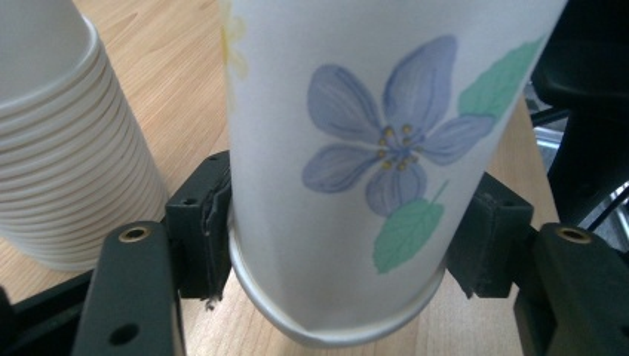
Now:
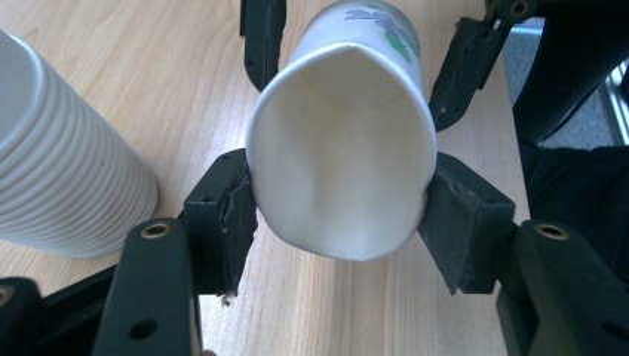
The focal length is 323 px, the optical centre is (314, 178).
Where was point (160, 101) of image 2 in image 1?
[190, 125]
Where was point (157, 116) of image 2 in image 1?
[184, 138]
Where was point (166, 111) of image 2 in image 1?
[194, 135]
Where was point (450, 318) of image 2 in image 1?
out of view
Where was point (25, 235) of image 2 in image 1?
[12, 217]
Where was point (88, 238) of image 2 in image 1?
[79, 239]
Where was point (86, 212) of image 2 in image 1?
[89, 206]
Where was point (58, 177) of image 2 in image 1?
[74, 153]
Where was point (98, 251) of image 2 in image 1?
[84, 262]
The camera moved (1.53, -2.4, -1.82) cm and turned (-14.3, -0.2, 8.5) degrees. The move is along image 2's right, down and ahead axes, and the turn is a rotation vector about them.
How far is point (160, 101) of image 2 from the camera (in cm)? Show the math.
Same point in image 1: (190, 125)
Lens distortion: small
Without the rotation = (190, 125) rotated by (14.3, 0.2, -8.5) degrees = (170, 58)
Disparity in y = 58 − 101 = -43 px
Pixels from centre = 58 − 178 = -120 px
Depth = (focal length × move down − pixels from centre × move ahead) / disparity = (323 × (-2.4) − (-120) × (-1.82)) / (-43) = (-775.2 − 218.4) / (-43) = -993.6 / (-43) = 23.1 cm
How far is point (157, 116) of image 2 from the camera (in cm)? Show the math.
Same point in image 1: (184, 138)
Lens distortion: small
Without the rotation = (184, 138) rotated by (14.3, 0.2, -8.5) degrees = (167, 74)
Disparity in y = 74 − 116 = -42 px
Pixels from centre = 74 − 178 = -104 px
Depth = (focal length × move down − pixels from centre × move ahead) / disparity = (323 × (-2.4) − (-104) × (-1.82)) / (-42) = (-775.2 − 189.28) / (-42) = -964.48 / (-42) = 23.0 cm
